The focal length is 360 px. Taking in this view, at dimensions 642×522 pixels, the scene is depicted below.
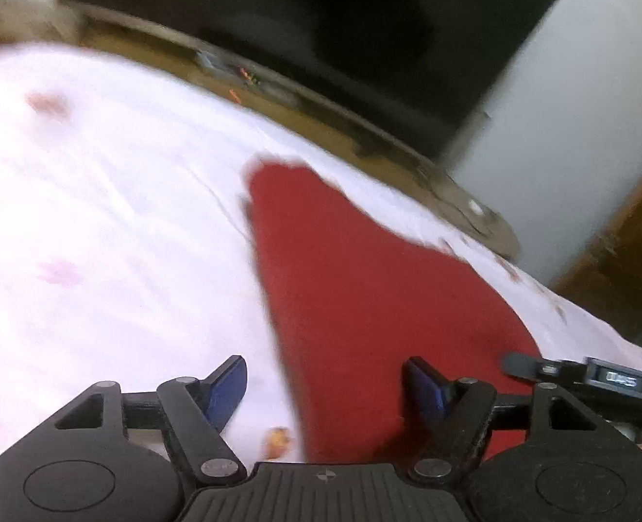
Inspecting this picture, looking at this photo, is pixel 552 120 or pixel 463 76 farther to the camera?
pixel 552 120

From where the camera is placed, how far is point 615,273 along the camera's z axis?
4.284 ft

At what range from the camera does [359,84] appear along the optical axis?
852 mm

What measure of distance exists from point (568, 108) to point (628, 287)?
96.0 cm

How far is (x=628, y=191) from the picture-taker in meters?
1.211

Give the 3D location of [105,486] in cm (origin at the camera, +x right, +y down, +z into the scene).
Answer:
(-3.9, 3.9, 4.7)

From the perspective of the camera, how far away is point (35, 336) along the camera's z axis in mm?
132

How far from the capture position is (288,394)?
19.0 centimetres

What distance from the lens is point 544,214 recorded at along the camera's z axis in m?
1.333

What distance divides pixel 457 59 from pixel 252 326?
888 mm

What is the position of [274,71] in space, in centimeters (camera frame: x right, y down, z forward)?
(-11.9, -47.9, 83.3)

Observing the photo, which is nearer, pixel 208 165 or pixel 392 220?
pixel 208 165

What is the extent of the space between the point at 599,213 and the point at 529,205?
41.4cm

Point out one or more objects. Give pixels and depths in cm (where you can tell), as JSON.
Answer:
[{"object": "red cloth", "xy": [351, 280]}, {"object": "large dark TV screen", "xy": [327, 13], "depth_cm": 73.9}, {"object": "low wooden bench", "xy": [278, 100], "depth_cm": 88.8}, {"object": "white floral bedsheet", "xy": [84, 207], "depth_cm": 20.4}]

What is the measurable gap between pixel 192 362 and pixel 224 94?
782 mm

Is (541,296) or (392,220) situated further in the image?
(541,296)

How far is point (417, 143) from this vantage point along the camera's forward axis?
943 millimetres

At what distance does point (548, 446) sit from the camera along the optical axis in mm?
58
